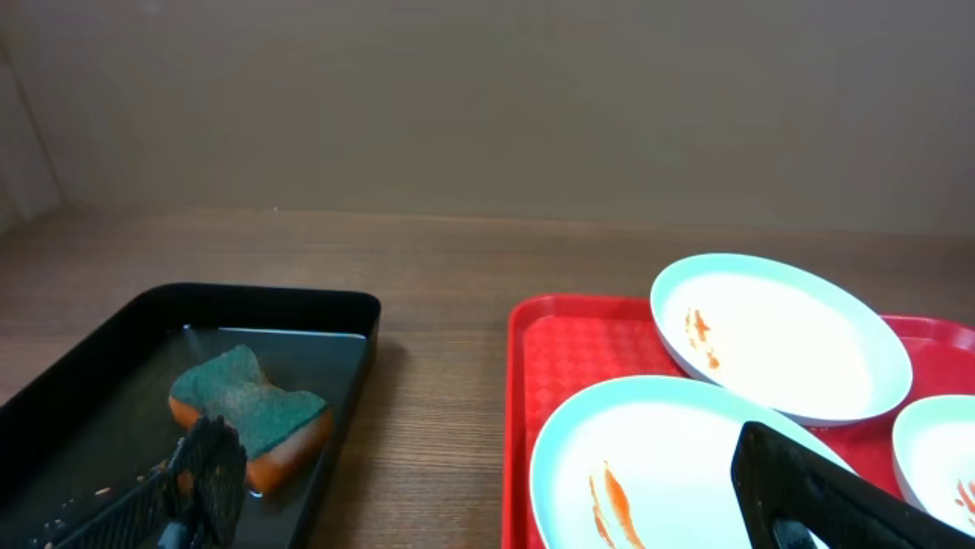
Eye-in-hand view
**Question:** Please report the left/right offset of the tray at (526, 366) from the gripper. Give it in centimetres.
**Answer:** 2.8 cm right.

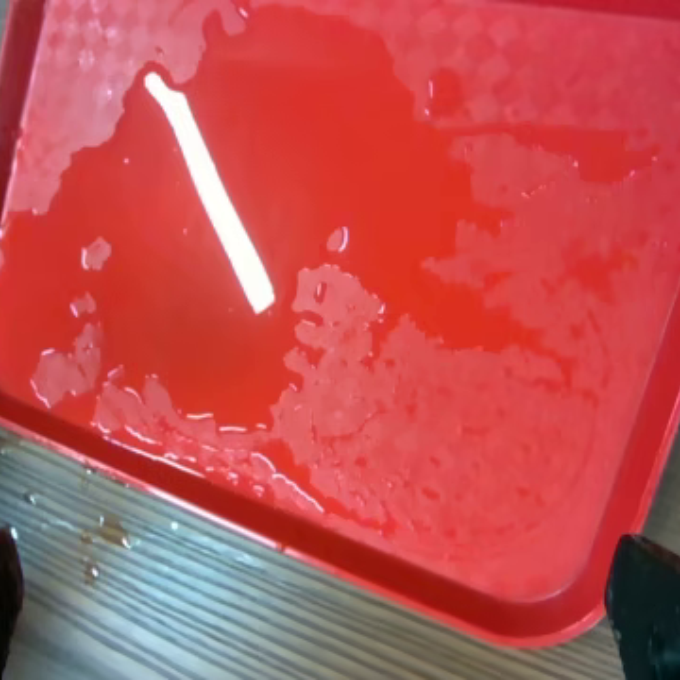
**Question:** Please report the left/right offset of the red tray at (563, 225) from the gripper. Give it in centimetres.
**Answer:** 11.2 cm right.

